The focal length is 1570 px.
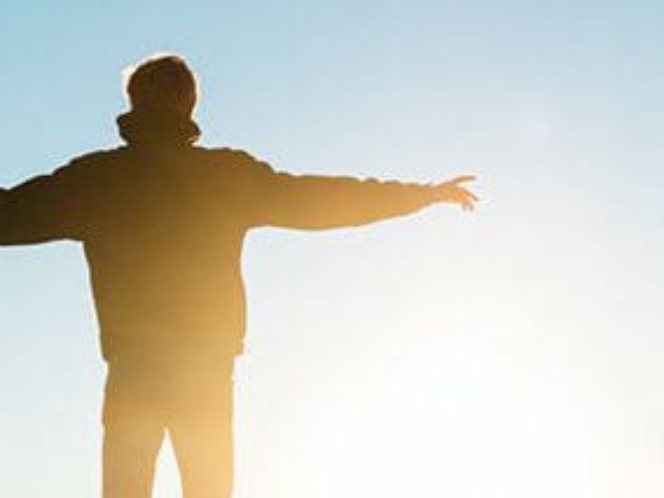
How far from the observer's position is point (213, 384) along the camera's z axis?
40.0 ft

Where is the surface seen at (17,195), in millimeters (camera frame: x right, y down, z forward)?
(-2431, -407, 12557)

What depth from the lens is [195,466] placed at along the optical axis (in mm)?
12166

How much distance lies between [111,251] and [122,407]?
1221mm

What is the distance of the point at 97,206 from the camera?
12448mm

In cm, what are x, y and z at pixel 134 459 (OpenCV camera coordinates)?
(-151, 162, 1217)

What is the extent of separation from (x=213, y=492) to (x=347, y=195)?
258cm

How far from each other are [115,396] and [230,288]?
3.96 ft

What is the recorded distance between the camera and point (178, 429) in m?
12.1

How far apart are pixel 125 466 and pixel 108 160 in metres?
2.39

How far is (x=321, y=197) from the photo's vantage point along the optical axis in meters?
12.7

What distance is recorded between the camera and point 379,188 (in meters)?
12.8

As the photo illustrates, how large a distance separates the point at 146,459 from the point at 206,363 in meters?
0.88

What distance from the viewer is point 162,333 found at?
478 inches

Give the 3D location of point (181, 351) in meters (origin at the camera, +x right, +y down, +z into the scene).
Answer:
(-1.14, 0.79, 12.12)

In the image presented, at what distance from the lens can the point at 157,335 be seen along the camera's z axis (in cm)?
1213

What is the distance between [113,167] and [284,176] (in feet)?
4.35

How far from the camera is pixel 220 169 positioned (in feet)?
41.1
